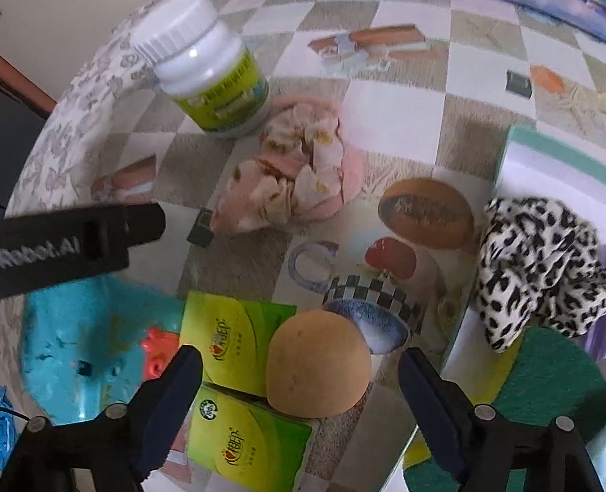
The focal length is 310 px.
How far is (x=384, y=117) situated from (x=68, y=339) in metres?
0.205

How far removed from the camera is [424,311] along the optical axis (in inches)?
5.51

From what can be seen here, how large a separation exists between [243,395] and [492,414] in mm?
115

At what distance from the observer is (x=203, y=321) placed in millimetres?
147

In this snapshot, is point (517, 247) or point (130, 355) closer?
point (517, 247)

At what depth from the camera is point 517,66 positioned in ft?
0.520

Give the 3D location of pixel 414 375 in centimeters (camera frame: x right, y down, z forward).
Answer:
(3.5, 4.0, 8.6)

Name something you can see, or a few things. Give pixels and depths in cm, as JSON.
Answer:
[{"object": "tan ball", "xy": [316, 363], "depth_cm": 11.6}]

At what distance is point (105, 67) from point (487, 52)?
0.506 m

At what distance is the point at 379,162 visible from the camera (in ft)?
0.554

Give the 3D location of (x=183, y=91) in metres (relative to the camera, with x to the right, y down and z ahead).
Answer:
(-0.068, -0.091, 0.153)

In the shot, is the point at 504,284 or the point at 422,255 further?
the point at 422,255

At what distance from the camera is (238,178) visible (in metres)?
0.159

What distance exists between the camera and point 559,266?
0.306ft

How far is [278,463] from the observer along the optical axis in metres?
0.115

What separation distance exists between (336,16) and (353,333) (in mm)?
267

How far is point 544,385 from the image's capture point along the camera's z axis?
0.085 meters

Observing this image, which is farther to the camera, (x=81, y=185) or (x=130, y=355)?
(x=81, y=185)
